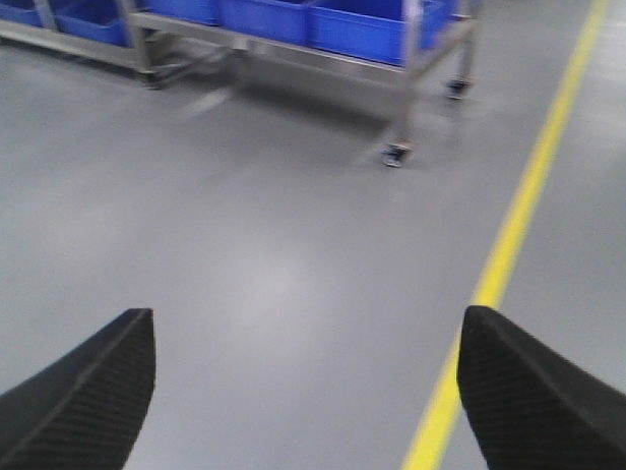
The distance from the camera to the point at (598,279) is 157.8 centimeters.
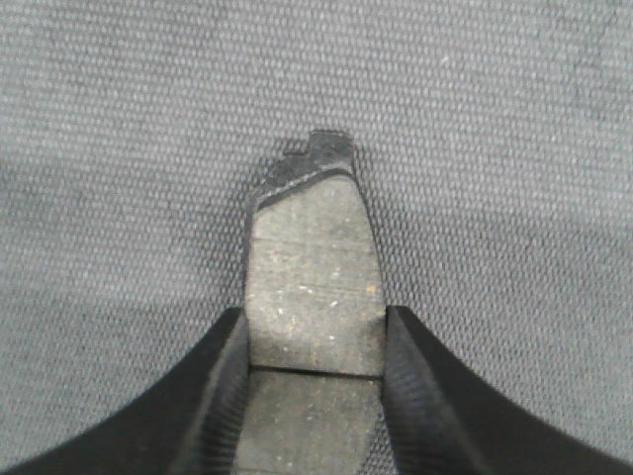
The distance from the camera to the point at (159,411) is 7.4 centimeters.
